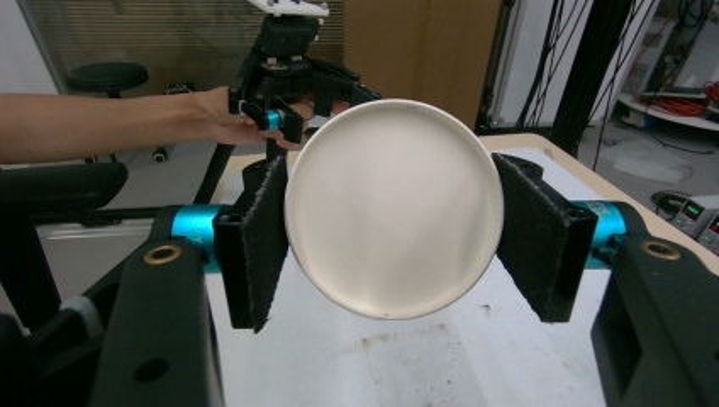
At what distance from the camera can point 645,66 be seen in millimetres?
2388

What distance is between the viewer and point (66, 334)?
0.063 metres

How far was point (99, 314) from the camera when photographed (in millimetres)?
68

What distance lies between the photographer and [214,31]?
2264 millimetres

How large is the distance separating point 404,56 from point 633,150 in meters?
1.490

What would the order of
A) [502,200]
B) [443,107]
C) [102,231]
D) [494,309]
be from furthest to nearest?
[443,107]
[102,231]
[494,309]
[502,200]

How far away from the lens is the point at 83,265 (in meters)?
1.265

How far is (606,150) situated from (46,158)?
2.494 m

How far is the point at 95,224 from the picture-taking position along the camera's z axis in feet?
4.680

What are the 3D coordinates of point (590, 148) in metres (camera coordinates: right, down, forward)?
(1.341, -0.315, 2.122)

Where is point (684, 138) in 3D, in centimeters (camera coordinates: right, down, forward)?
(201.0, -40.0, 226.5)

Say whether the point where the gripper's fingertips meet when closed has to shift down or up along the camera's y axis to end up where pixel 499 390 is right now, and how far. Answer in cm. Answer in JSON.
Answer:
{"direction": "down", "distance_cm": 13.4}

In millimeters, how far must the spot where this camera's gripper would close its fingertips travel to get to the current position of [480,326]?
252

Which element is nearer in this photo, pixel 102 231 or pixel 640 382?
pixel 640 382

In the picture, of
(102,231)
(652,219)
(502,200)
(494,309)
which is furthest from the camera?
(102,231)

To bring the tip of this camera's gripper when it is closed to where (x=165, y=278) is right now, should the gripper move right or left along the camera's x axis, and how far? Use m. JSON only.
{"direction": "left", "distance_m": 0.042}

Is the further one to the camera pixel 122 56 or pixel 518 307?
pixel 122 56

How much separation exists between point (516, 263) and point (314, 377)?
0.238m

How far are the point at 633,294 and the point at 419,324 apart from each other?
0.908 feet

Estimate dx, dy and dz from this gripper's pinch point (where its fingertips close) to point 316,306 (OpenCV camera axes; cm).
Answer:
(-4.8, 8.8, 22.6)

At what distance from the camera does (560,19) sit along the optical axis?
1.180 metres

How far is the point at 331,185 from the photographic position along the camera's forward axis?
93 millimetres

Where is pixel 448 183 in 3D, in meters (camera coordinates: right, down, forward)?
(0.022, -0.005, 0.093)

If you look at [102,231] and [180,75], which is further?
[180,75]

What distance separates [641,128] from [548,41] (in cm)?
172.4

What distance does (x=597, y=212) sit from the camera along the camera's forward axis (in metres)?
0.080

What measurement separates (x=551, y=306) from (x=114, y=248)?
5.159 feet
